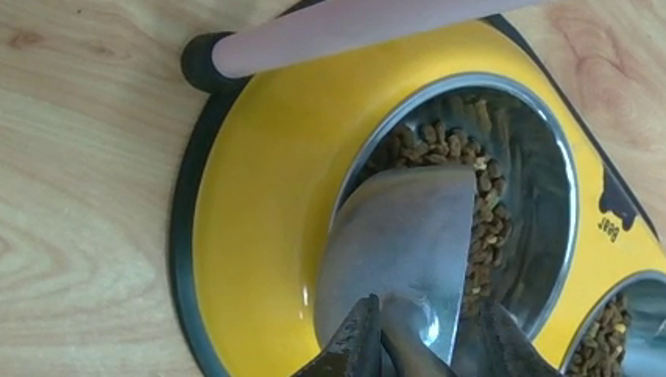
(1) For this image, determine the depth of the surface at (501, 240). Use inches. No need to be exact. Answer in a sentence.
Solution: The camera sees the surface at (501, 240) at a depth of 13in.
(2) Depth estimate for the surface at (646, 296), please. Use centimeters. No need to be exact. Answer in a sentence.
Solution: The surface at (646, 296) sits 38cm from the camera.
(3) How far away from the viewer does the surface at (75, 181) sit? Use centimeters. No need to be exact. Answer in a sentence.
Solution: The z-distance from the camera to the surface at (75, 181) is 24cm.
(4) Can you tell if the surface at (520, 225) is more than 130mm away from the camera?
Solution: Yes.
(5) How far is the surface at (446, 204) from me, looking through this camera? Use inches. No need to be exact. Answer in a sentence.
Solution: Along the camera's viewing axis, the surface at (446, 204) is 7in out.
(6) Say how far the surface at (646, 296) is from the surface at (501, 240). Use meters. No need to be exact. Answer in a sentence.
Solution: distance from the surface at (646, 296) to the surface at (501, 240) is roughly 0.13m
